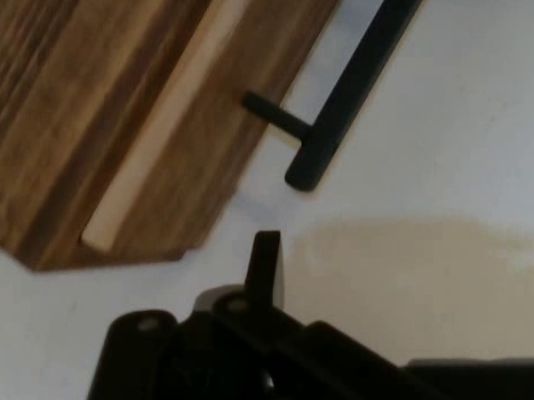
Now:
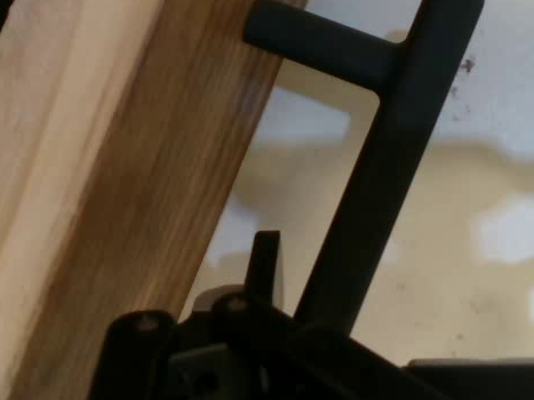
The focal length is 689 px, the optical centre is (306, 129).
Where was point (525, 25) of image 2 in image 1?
out of view
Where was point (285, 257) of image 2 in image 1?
[393, 66]
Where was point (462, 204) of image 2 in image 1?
[504, 41]
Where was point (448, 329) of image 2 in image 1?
[485, 111]
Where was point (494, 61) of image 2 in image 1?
out of view
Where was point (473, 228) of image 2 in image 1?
[509, 55]
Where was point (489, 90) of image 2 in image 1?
out of view
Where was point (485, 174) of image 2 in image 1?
[520, 25]
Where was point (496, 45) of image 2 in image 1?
out of view
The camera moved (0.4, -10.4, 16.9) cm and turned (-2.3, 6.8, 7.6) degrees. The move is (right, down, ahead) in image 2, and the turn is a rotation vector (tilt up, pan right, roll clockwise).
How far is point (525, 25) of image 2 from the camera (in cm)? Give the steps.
Same point in image 1: out of view, so can't triangulate
Estimated depth: about 23.9 cm
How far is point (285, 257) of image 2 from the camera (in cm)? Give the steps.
Same point in image 1: (393, 66)
Lens distortion: small
Corrected for the turn = (393, 66) rotated by (2.3, -6.8, -7.6) degrees = (300, 33)
Disparity in y = 33 - 257 = -224 px
Pixels from centre = 33 - 129 = -96 px
Depth = (focal length * move down - pixels from centre * move ahead) / disparity = (689 * (-10.4) - (-96) * 16.9) / (-224) = (-7165.6 - (-1622.4)) / (-224) = -5543.2 / (-224) = 24.7 cm
